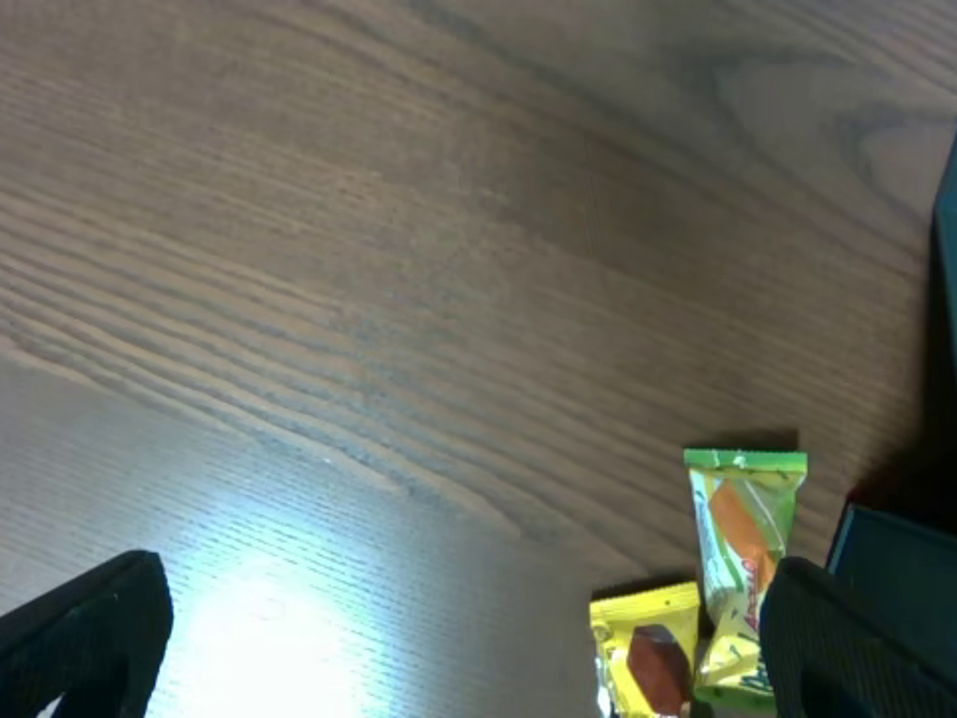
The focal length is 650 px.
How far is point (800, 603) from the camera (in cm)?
8.5
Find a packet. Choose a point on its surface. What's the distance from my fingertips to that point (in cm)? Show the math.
Where the fingertips would meet: at (454, 589), depth ≈ 9.5 cm
Packet: at (644, 625), depth ≈ 31.3 cm
Forward = object depth - fingertip depth = 31.3 - 9.5 = 21.8 cm
Right of the fingertips ≈ 9.0 cm
Down from the fingertips ≈ 9.5 cm
Total distance = √(forward² + right² + down²) = √(21.8² + 9.0² + 9.5²) = 25.4 cm
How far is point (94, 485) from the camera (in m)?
0.314
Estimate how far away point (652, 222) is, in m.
0.329
